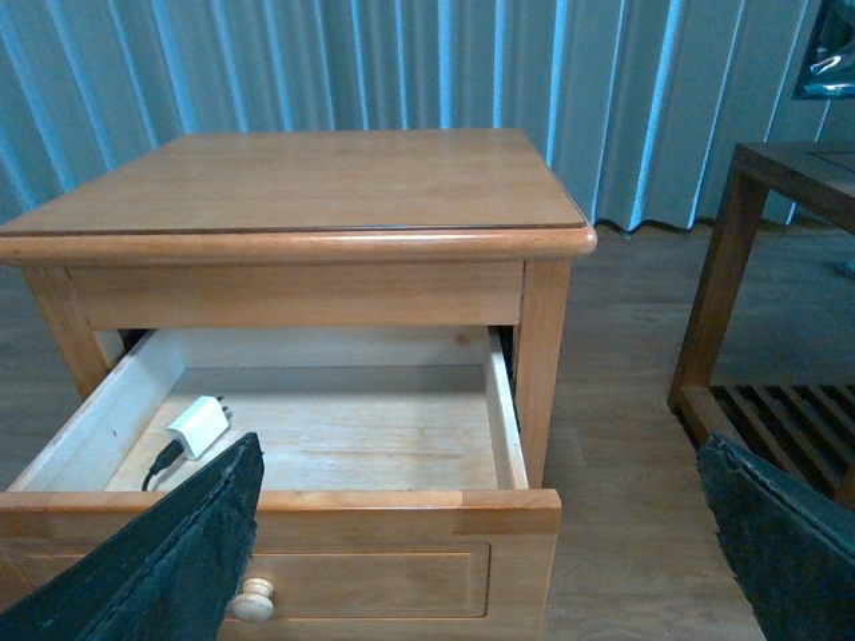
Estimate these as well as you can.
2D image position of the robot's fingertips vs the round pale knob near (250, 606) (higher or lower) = higher
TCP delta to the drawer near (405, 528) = 0.8 inches left, 7.0 inches down, 5.0 inches forward
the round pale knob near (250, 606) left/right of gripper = left
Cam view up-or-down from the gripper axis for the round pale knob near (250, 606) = down
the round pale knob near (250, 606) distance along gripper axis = 4.3 inches
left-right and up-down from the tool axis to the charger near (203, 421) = 8.2 inches left, 9.4 inches down
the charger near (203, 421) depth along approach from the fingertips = 11.4 inches
